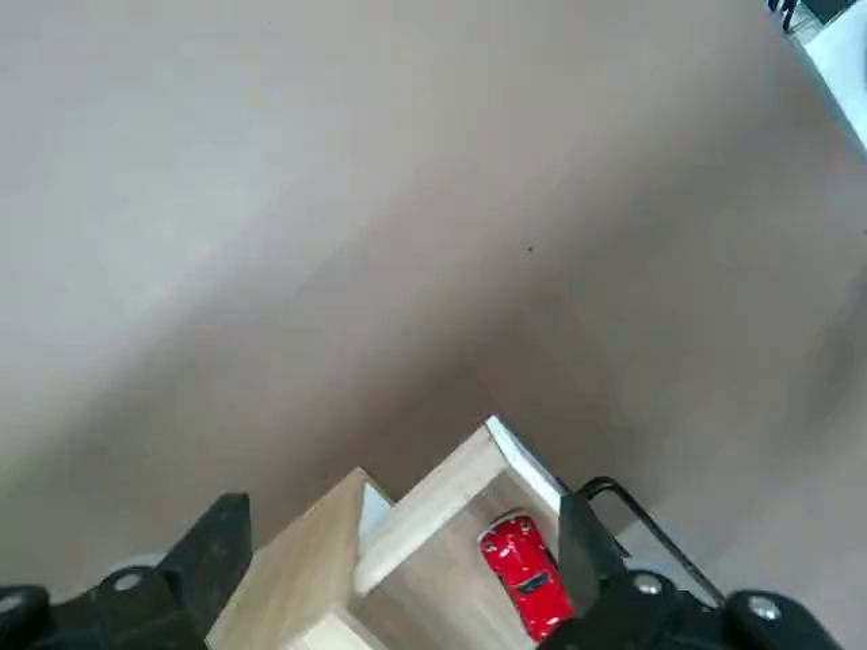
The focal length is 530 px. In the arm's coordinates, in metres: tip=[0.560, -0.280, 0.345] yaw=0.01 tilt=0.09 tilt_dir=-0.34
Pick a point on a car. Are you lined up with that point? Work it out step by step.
Car: pixel (516, 554)
Going straight down, the gripper lands at: (401, 329)
Gap right in the picture ≈ 0.081 m
Gap up in the picture ≈ -0.147 m
Picture right, in the arm's axes = (cos(yaw), sin(yaw)) = (cos(0.01), sin(0.01)) = (1.000, 0.010)
Picture up, in the arm's axes = (-sin(yaw), cos(yaw)) = (-0.010, 1.000)
Move = gap right · picture right + gap up · picture up = 0.081 · (1.000, 0.010) + (-0.147) · (-0.010, 1.000) = (0.082, -0.146) m
New position = tip + move = (0.560, -0.280) + (0.082, -0.146) = (0.642, -0.426) m
Length of the move = √(0.082² + (-0.146)²) = 0.167 m
Lined up (within 0.02 m)? 0.167 ≥ 0.02, so no
